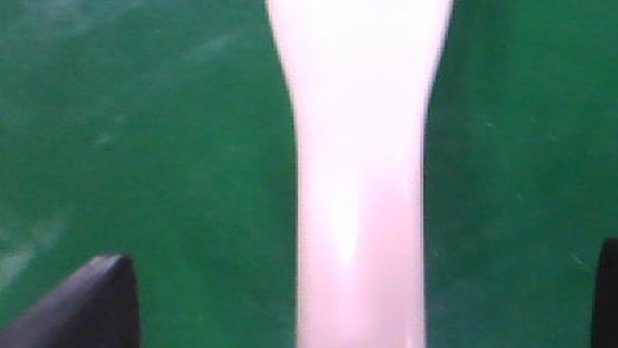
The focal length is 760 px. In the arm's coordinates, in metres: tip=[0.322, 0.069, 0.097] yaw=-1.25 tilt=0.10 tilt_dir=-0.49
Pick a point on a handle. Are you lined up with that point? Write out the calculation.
Handle: at (359, 75)
Spot straight below the gripper: (351, 233)
Error right in the image ≈ 0.001 m
Error up in the image ≈ 0.029 m
Image right, in the arm's axes = (cos(yaw), sin(yaw)) = (cos(-1.25), sin(-1.25)) = (0.315, -0.949)
Image up, in the arm's axes = (-sin(yaw), cos(yaw)) = (0.949, 0.315)
Move = error right × image right + error up × image up = 0.001 × (0.315, -0.949) + 0.029 × (0.949, 0.315) = (0.028, 0.008) m
New position = tip + move = (0.322, 0.069) + (0.028, 0.008) = (0.350, 0.077) m
Distance to move = √(0.028² + 0.008²) = 0.029 m
Lined up (within 0.02 m)? 0.029 ≥ 0.02, so no
